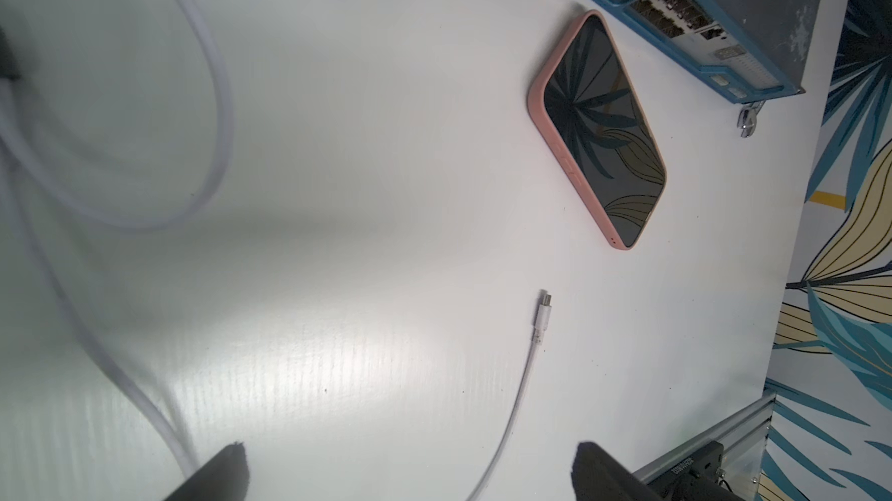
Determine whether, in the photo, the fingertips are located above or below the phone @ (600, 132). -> The fingertips appear below the phone @ (600, 132) in the photo.
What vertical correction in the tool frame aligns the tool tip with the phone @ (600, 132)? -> Approximately 0.061 m up.
